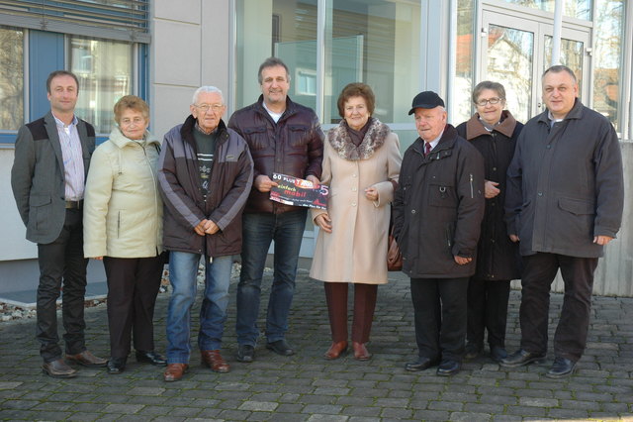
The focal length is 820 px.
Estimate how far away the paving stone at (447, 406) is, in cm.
463.3
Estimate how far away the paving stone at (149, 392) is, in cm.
505.9
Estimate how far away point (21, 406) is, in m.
4.852
